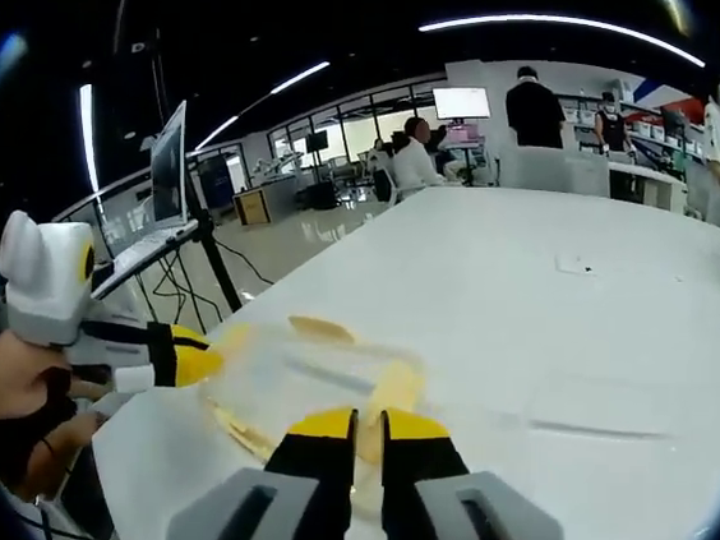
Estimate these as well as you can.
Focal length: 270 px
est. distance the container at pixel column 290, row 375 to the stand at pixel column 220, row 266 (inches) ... 18.9
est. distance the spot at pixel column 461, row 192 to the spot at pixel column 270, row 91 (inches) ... 171.0
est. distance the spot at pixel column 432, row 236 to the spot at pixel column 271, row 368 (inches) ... 15.3
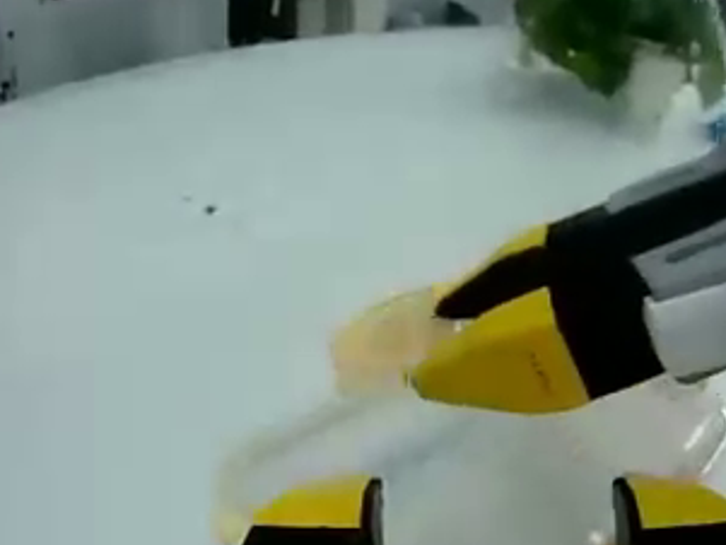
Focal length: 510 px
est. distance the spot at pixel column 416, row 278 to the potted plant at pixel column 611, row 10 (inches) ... 18.0
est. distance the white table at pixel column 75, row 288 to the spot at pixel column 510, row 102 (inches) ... 23.3
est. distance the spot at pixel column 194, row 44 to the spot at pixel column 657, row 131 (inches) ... 32.8
